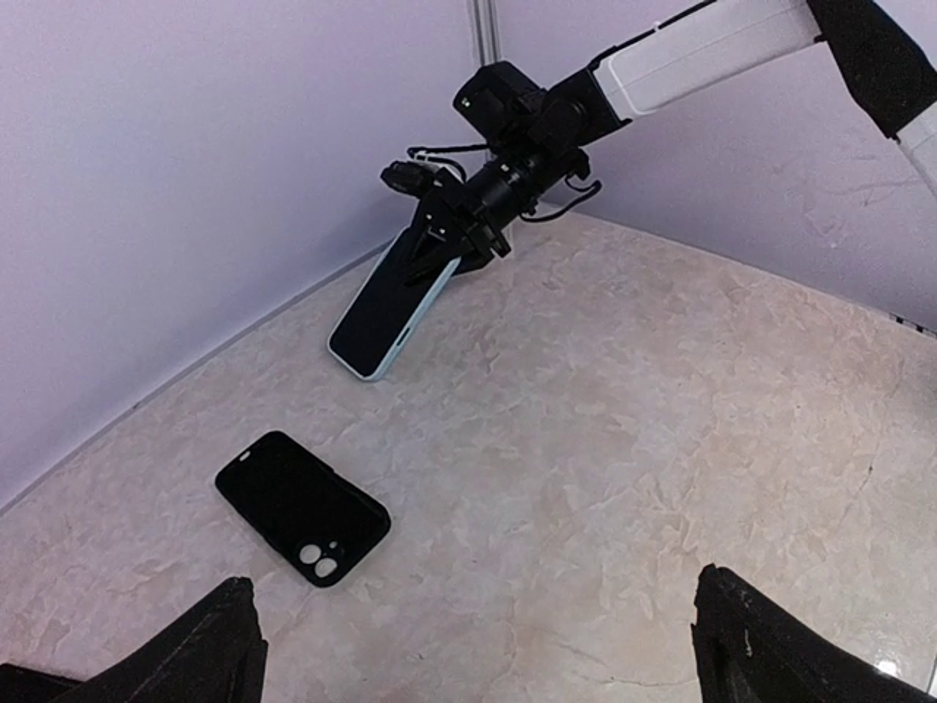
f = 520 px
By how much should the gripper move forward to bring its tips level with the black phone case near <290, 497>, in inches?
8.8

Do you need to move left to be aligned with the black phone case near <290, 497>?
Yes.

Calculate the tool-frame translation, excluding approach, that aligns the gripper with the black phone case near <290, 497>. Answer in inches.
5.4 left / 6.9 down

